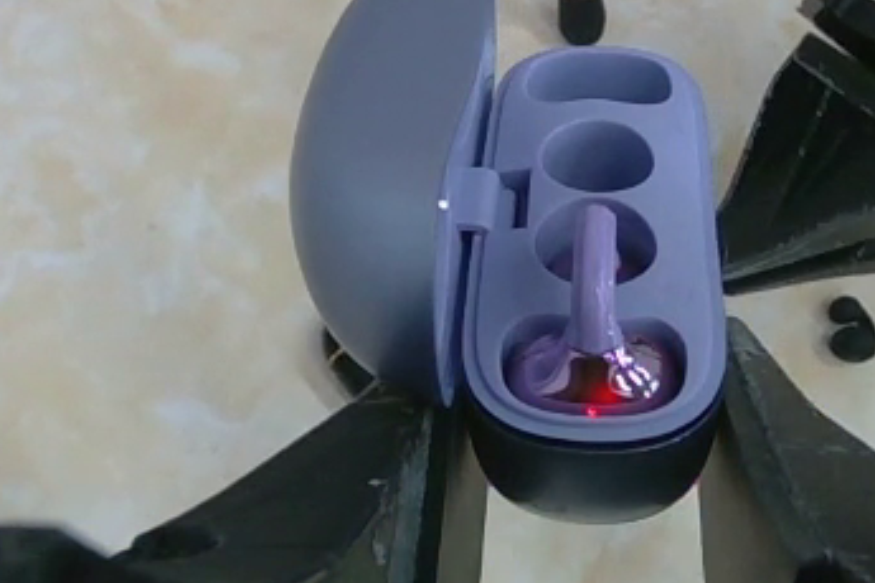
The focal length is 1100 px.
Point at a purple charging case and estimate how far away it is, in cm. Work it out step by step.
Location: (447, 173)
Edge pixels: (312, 76), (721, 376)
Apparent size = √((721 − 312)² + (376 − 76)²) = 507 px
True size ≈ 5.0 cm
Depth = focal length × true size / apparent size = 1100 × 5.0 / 507 = 10.8 cm
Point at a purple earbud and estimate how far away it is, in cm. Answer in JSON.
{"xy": [589, 371], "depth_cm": 10.6}
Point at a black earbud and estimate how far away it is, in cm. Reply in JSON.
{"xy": [850, 340], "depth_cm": 43.3}
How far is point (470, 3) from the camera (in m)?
0.118
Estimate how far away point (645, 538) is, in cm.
38.2
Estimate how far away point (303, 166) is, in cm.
10.4
